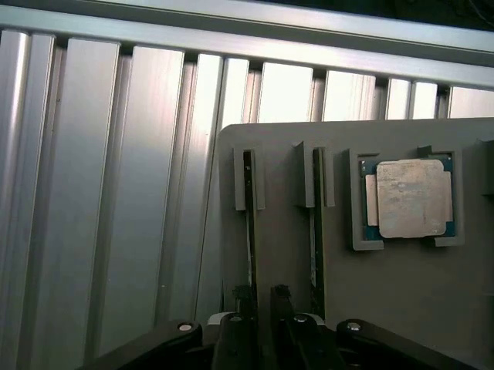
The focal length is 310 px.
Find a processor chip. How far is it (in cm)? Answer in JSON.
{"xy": [408, 196], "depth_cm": 16.7}
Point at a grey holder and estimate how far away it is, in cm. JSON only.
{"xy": [279, 154], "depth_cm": 17.9}
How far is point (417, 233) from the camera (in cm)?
16.8
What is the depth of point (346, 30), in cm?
18.9
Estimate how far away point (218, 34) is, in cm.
18.8
